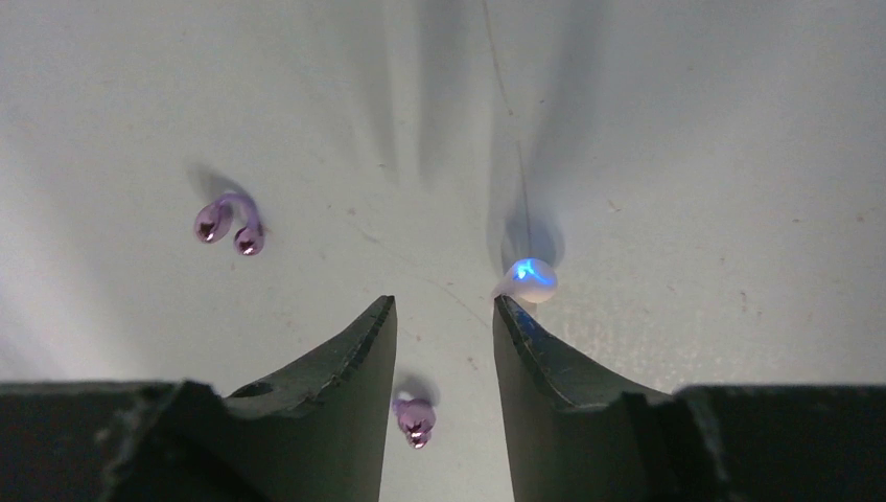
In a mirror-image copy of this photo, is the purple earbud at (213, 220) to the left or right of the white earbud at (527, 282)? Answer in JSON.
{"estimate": "right"}

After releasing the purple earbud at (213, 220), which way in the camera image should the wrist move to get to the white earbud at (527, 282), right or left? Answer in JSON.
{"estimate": "right"}

